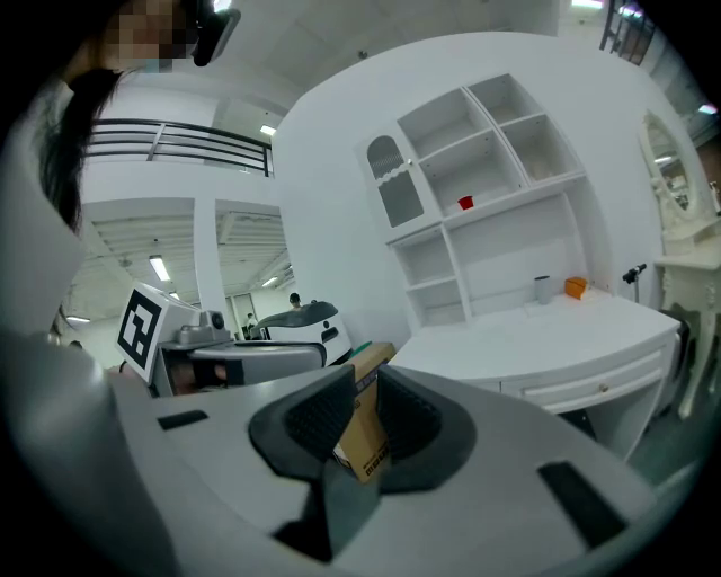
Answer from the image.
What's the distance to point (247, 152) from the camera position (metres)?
About 1.839 m from the camera.

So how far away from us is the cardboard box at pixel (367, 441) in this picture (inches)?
Roughly 29.9 in.

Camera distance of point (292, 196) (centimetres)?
I'd say 173.6 cm.

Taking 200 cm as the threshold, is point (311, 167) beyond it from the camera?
Nope.

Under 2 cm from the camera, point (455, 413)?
Nope.

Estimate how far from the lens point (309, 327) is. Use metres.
Point (309, 327) sits about 1.033 m away.

